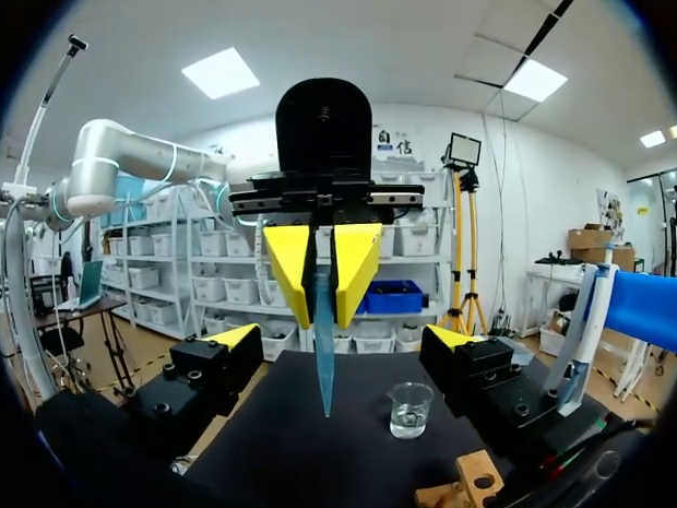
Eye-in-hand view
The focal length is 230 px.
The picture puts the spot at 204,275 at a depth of 2.37 m.
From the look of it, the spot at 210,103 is 1.88 m from the camera.
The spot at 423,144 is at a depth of 2.12 m.
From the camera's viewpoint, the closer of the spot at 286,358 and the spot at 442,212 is the spot at 286,358.
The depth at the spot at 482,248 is 2.08 m.
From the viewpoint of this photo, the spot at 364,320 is 2.01 m away.
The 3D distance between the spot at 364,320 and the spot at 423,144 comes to 1.87 m.
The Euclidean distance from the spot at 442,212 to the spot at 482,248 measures 0.70 m.
